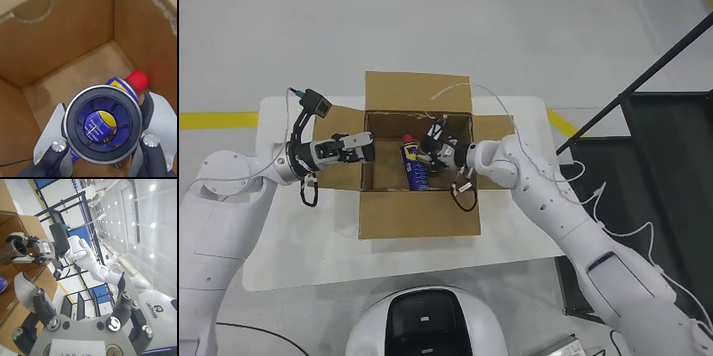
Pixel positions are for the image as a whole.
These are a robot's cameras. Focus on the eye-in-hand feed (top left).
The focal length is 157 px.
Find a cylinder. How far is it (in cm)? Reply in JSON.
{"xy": [103, 91], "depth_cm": 9.7}
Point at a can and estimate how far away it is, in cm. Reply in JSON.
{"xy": [137, 79], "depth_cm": 26.5}
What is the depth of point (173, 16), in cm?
15.5
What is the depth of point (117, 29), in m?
0.28
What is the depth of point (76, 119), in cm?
9.7
